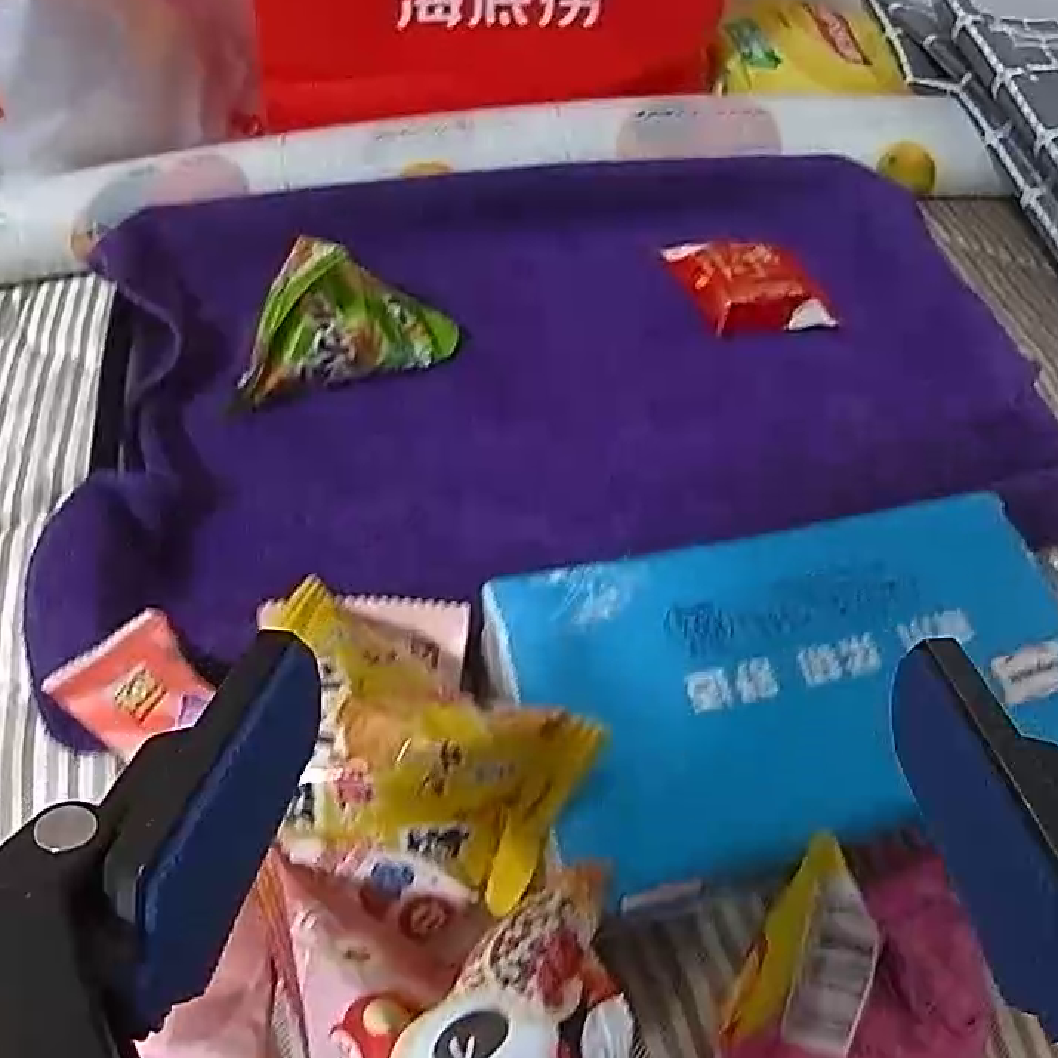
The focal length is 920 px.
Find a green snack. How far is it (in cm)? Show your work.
Position in the image: (330, 326)
Edges: (315, 238), (349, 381)
Span in pixels = sqrt((349 - 315)^2 + (381 - 238)^2) = 147 px
Actual span: about 5.1 cm
Distance = focal length * actual span / span in pixels = 920 * 5.1 / 147 = 31.9 cm
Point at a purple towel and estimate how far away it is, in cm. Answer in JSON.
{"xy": [592, 425], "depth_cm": 32.5}
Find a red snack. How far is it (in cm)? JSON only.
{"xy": [749, 286], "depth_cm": 35.8}
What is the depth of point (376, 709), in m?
0.174
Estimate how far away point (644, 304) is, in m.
0.369
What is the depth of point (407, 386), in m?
0.326
